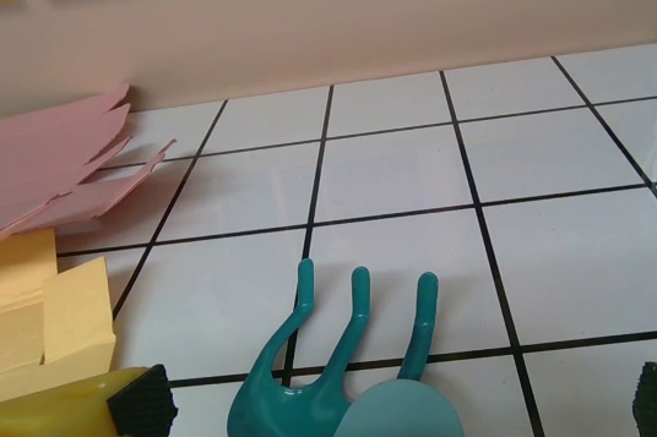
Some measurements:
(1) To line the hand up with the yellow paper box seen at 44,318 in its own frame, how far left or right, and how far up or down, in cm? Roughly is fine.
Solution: left by 18, down by 8
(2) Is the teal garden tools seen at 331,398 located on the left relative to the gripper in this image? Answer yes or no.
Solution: yes
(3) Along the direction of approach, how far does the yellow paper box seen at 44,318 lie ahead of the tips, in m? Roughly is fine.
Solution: 0.12
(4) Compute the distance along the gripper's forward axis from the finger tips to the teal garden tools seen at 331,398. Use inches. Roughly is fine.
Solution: 3
